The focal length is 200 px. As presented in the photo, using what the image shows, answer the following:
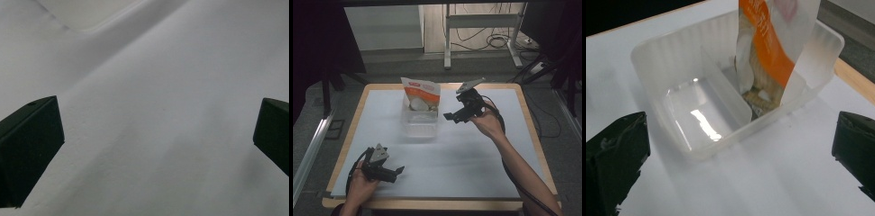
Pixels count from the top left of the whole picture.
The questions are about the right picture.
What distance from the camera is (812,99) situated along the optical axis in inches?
11.62

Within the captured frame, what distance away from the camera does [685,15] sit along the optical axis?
421 mm

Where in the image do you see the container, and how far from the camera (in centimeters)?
[681, 94], 30.1 centimeters

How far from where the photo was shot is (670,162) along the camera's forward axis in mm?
244

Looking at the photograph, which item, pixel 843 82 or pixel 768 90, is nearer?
pixel 768 90

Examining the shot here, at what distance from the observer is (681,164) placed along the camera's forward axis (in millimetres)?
243

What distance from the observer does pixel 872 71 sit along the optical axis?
1.24 metres

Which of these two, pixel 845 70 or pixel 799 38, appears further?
pixel 845 70

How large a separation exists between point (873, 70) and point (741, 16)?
52.09 inches

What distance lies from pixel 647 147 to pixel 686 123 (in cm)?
19.3

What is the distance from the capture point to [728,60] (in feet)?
1.07

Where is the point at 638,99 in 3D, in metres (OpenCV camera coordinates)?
(-0.141, -0.013, 0.296)

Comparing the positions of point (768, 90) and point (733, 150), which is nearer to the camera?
point (768, 90)

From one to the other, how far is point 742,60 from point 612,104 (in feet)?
0.67

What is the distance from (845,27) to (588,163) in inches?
70.93

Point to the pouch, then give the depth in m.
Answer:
(776,41), 0.171 m

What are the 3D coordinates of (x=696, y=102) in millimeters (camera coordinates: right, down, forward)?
(-51, -9, 295)

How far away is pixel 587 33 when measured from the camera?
0.97 meters

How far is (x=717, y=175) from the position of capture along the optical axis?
236 mm
